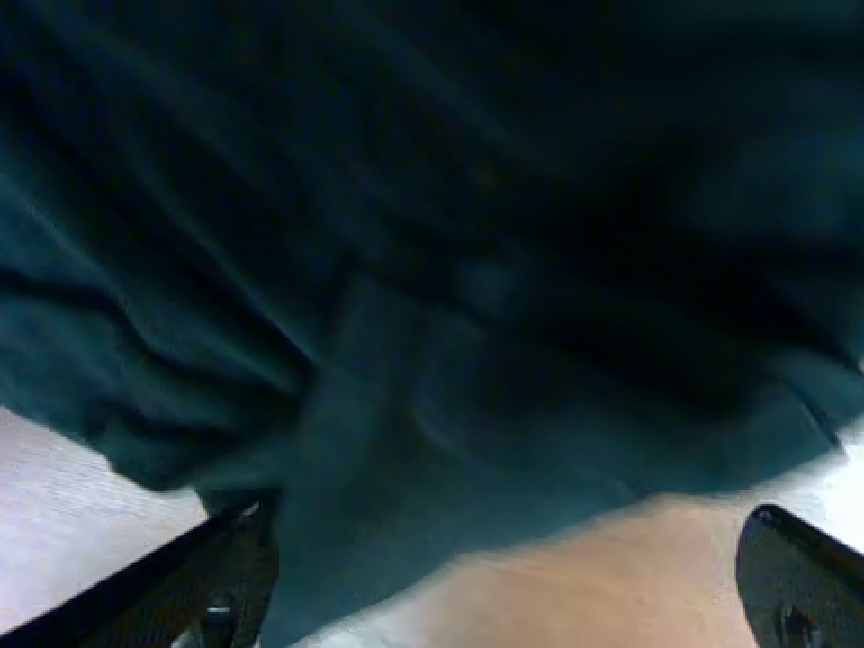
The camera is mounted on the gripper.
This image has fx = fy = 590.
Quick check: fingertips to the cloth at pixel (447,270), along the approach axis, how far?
~2.4in

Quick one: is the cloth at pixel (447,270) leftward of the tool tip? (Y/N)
Y

